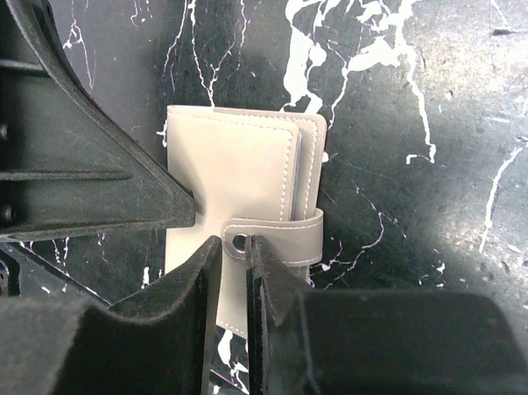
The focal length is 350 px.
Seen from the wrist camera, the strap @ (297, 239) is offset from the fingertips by 2.7 centimetres right.
